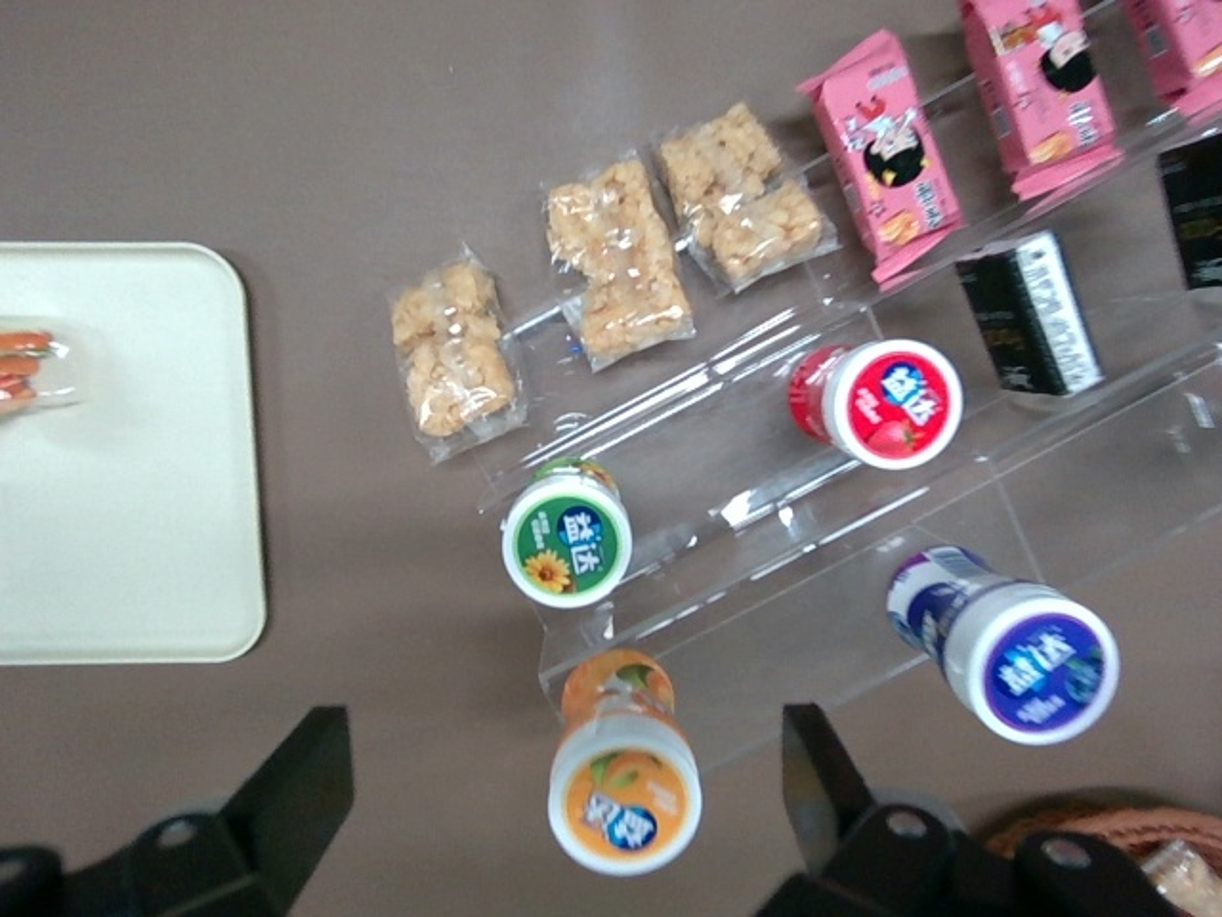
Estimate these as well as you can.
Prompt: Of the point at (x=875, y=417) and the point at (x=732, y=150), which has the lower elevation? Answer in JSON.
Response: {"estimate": "point at (x=732, y=150)"}

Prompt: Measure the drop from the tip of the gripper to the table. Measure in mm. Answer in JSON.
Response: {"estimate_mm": 328}

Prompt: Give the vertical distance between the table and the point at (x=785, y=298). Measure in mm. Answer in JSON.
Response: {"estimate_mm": 0}

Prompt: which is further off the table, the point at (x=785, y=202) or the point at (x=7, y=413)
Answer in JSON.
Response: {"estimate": "point at (x=785, y=202)"}

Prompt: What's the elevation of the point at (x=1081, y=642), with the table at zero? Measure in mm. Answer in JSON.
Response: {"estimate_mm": 232}

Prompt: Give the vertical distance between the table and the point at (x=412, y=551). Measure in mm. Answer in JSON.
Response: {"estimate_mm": 0}

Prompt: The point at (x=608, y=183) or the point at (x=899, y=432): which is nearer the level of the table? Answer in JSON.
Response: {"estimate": "point at (x=608, y=183)"}

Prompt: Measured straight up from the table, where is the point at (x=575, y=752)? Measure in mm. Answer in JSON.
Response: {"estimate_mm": 229}

